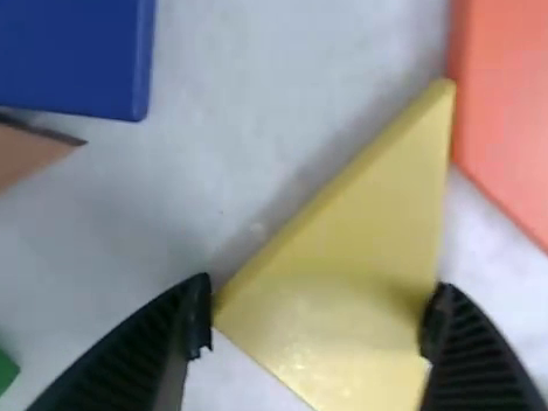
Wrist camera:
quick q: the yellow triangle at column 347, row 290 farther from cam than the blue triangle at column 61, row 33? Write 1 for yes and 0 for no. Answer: 1
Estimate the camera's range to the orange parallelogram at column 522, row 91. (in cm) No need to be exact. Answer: 11 centimeters
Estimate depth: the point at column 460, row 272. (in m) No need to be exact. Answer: 0.12 meters
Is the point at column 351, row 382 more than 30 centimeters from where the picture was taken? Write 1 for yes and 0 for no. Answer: 0
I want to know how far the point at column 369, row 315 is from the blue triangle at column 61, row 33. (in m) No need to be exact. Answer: 0.09 meters
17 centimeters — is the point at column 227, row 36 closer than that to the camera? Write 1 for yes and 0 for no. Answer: 1
